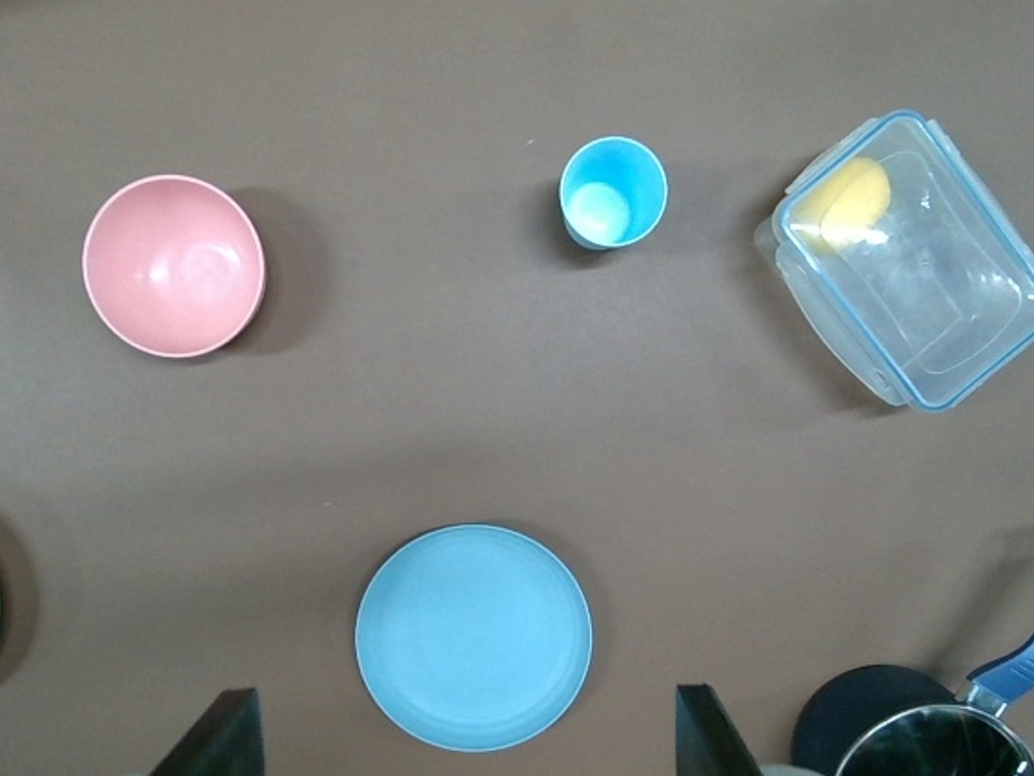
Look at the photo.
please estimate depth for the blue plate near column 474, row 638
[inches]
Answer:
24.0 inches
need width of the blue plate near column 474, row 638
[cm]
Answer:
20.0 centimetres
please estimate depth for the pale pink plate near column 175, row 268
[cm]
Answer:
55.9 centimetres
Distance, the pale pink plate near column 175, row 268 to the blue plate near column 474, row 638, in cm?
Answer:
39.2 centimetres
